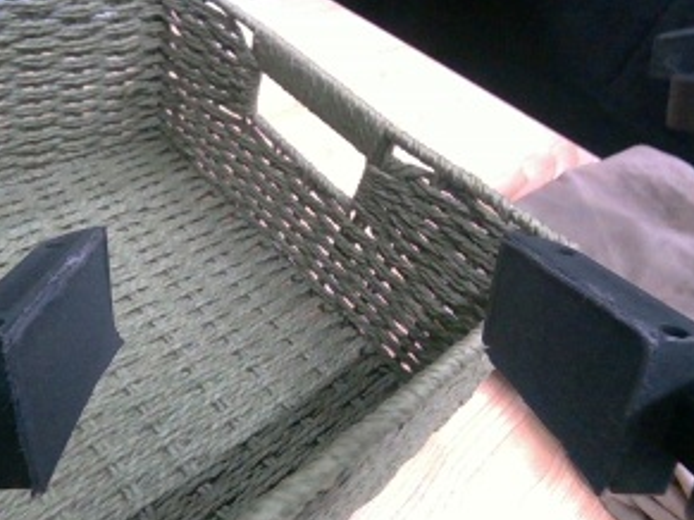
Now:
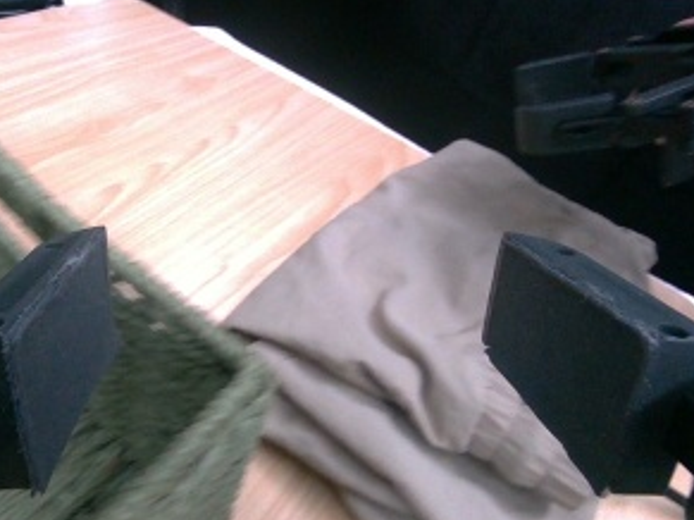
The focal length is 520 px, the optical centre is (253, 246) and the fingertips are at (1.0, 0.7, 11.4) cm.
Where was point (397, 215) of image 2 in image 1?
[581, 204]
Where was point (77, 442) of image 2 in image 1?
[328, 333]
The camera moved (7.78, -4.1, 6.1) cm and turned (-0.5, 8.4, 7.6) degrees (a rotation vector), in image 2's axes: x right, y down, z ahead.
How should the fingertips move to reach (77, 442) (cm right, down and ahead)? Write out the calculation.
Same point in image 1: (328, 333)
Lens distortion: small
Corrected for the turn = (328, 333) rotated by (0.5, -8.4, -7.6) degrees = (262, 322)
Shift in x = 262 - 77 = 185 px
Pixels from centre = 262 - 253 = 9 px
Depth = (focal length · move right - pixels from centre · move ahead) / shift = (520 · 7.78 - 9 · 6.1) / 185 = (4045.6 - 54.9) / 185 = 3990.7 / 185 = 21.6 cm
Right of the camera = (x - centre x) · depth / focal length = (77 - 253) · 21.6 / 520 = -7.3 cm
Down from the camera = (y - centre y) · depth / focal length = (442 - 246) · 21.6 / 520 = 8.1 cm
From the fingertips = (right, down, depth) - fingertips = (-7.3, 8.1, 21.6) - (1.0, 0.7, 11.4) = (-8.3, 7.4, 10.2) cm
Is that point where the fingertips would close? no
